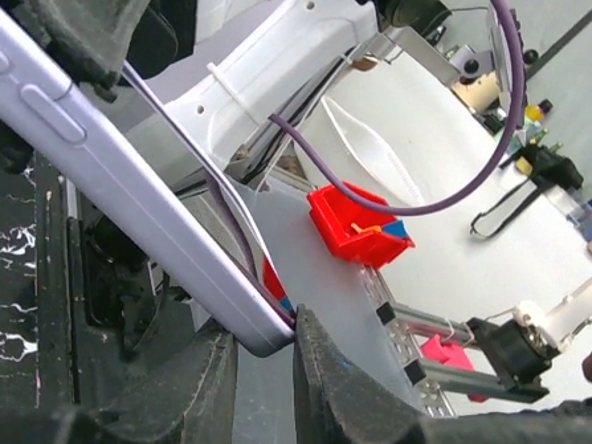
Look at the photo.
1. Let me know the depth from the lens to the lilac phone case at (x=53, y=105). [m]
0.072 metres
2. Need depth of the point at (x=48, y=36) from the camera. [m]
0.072 metres
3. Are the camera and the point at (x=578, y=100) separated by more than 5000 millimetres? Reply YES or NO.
NO
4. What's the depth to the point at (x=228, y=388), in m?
0.096 metres
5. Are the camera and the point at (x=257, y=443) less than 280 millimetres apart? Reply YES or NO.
NO
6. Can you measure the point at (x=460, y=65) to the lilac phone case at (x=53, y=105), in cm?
87.7 centimetres
